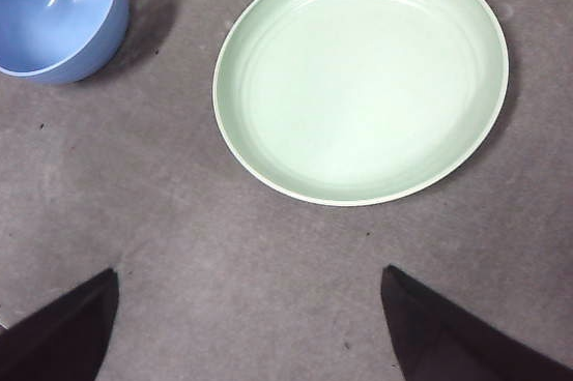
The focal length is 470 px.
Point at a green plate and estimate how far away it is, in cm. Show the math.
Pixel: (361, 79)
Edge pixels: (213, 79), (508, 79)
Apparent size = 508 − 213 = 295 px
Physical size ≈ 20.1 cm
Depth = focal length × physical size / apparent size = 470 × 20.1 / 295 = 32.0 cm
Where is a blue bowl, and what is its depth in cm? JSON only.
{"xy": [56, 10], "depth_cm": 44.5}
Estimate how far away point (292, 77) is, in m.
0.37
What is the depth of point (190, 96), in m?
0.39
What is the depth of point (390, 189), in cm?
30.3
